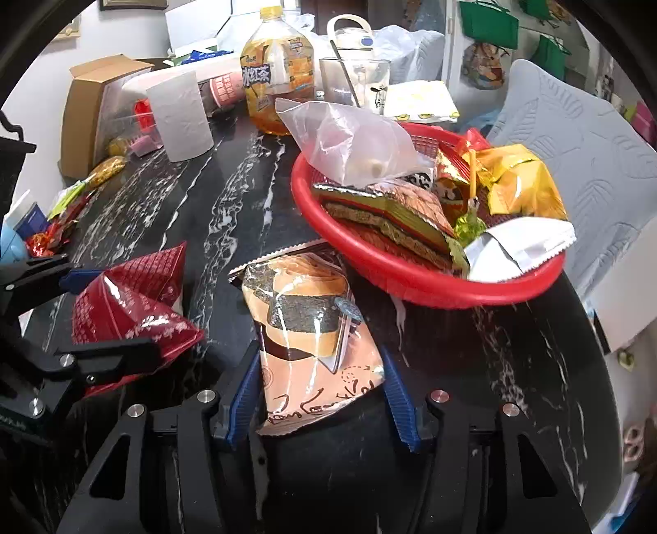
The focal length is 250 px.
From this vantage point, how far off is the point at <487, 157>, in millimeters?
130 millimeters.
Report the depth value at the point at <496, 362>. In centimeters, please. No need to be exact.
12 centimeters.
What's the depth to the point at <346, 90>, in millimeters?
244 millimeters.
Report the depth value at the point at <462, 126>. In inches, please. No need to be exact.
45 inches.
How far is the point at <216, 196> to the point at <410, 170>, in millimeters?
182 millimeters.
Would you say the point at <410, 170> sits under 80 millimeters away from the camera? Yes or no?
No.
